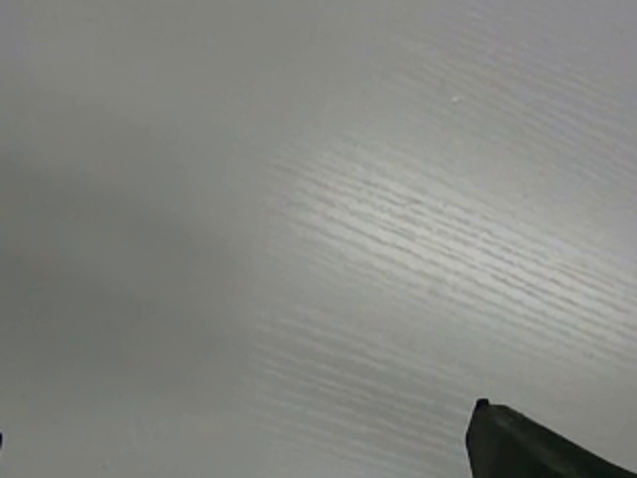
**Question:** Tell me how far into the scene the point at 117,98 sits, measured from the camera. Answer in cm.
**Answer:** 27.9 centimeters

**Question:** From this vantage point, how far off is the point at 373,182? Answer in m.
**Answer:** 0.299 meters

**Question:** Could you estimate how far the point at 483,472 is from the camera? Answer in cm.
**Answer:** 14.2 centimeters

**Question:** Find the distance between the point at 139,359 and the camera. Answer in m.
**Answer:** 0.290 meters

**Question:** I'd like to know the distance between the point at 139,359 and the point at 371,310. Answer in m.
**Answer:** 0.089 meters

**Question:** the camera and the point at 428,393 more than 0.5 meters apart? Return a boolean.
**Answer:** false

